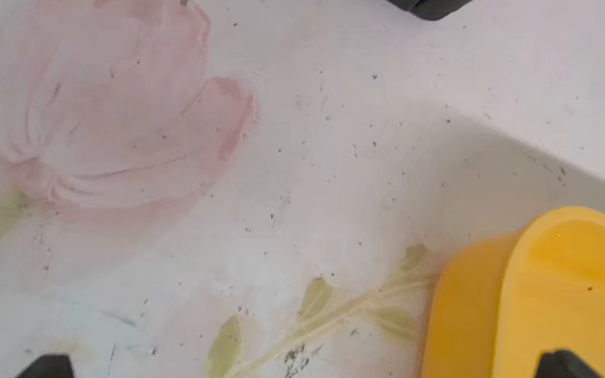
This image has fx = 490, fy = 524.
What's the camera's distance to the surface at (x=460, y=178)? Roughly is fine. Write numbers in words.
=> eleven inches
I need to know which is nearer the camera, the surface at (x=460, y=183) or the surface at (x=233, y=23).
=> the surface at (x=233, y=23)
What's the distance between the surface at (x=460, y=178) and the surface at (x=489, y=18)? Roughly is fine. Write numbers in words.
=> four inches
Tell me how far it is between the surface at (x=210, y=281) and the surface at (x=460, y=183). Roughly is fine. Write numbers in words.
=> six inches
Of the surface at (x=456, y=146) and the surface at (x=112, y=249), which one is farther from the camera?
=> the surface at (x=456, y=146)
